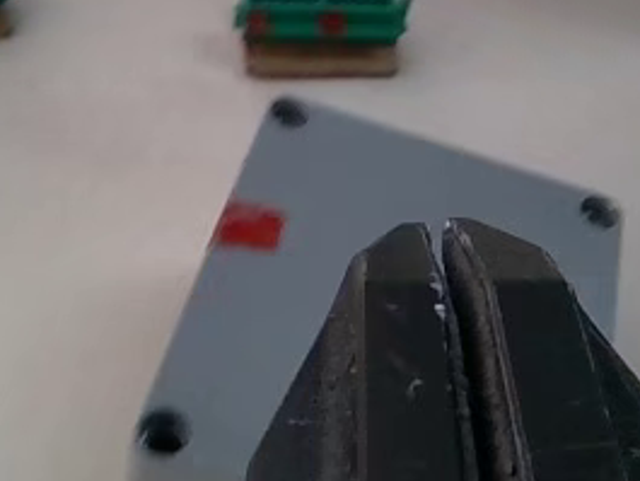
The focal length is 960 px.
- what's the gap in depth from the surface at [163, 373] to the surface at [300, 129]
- Approximately 0.033 m.
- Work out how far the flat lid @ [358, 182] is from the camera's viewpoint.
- Approximately 0.176 m.
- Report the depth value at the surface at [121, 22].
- Approximately 0.262 m.
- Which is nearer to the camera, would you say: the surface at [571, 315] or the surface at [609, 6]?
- The surface at [571, 315].
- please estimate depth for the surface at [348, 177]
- Approximately 0.176 m.
